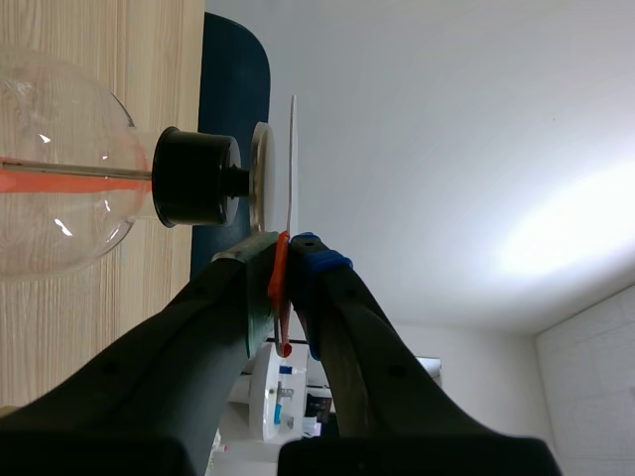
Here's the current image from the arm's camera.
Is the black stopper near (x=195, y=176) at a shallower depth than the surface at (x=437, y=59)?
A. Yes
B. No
A.
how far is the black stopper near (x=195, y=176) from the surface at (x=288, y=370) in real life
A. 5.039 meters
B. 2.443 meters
B.
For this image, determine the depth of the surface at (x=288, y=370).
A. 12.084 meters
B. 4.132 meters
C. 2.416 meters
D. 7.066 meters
C.
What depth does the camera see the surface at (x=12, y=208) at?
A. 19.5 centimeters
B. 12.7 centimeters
B.
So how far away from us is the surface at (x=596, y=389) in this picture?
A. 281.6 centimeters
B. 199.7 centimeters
B.
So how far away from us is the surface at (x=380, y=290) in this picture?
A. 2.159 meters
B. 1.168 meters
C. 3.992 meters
A.
